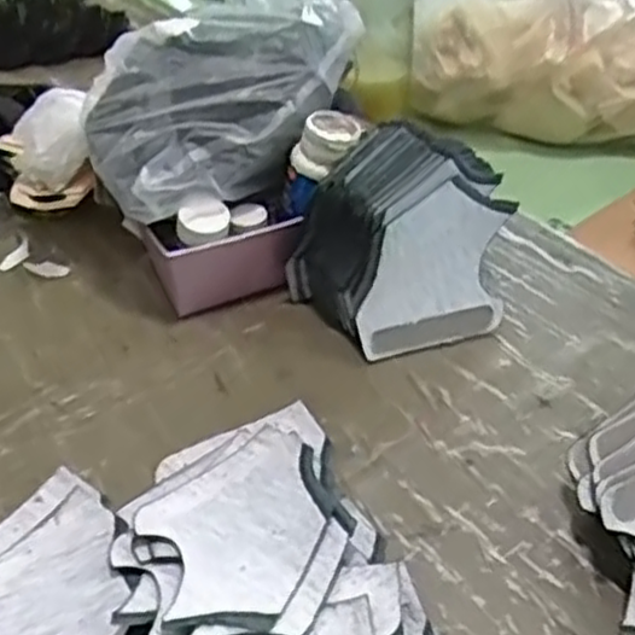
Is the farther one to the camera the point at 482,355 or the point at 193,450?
the point at 482,355

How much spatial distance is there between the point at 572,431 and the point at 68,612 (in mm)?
310

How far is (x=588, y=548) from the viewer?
1.559ft

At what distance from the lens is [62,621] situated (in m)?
0.443

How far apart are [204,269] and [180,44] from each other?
161 millimetres

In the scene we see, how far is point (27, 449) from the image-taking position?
54.3 cm

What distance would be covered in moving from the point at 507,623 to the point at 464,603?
24 millimetres

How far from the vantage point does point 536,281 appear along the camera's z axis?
64.2 cm

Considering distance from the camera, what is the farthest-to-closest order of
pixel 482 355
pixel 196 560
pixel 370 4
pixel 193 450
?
pixel 370 4, pixel 482 355, pixel 193 450, pixel 196 560

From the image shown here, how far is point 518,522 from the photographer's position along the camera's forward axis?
0.491 meters

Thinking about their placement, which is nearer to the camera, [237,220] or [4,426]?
[4,426]

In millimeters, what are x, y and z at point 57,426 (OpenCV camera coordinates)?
(-166, 70, 556)

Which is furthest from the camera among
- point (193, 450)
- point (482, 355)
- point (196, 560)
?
point (482, 355)

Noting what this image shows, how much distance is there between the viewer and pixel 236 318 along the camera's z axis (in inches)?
24.73

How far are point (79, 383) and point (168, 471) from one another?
4.03 inches

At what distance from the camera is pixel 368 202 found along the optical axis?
575mm

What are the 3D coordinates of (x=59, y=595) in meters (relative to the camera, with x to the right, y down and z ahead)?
(-0.133, 0.144, 0.453)

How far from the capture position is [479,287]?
0.606 meters

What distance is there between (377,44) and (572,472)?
475 millimetres

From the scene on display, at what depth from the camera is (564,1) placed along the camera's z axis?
80.0 centimetres

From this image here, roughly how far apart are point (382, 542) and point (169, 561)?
113 millimetres

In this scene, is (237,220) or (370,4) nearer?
(237,220)

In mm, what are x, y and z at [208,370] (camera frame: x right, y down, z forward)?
(-74, 35, 586)
